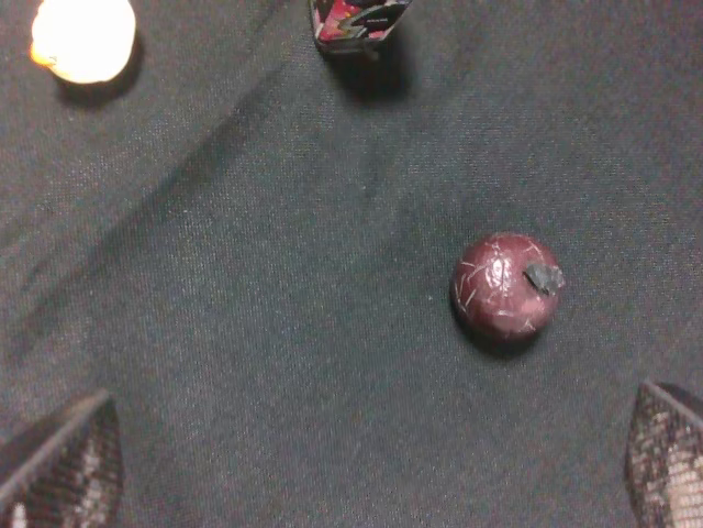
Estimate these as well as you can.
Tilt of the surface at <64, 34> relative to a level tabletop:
12 degrees
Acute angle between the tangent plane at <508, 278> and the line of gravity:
75 degrees
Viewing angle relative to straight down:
14 degrees
